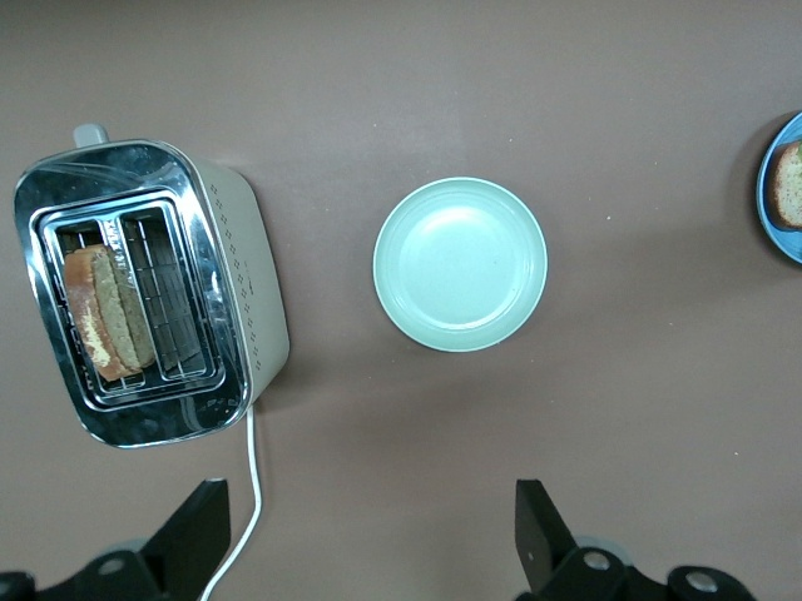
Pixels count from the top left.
Question: If the toaster were pushed directly toward the centre of the photo, which way would it move in the image, right or left? Answer in JSON.
Answer: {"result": "right"}

Question: Would the toaster be on the left or right hand side of a person looking over the camera's shoulder? Answer in JSON.
Answer: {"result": "left"}

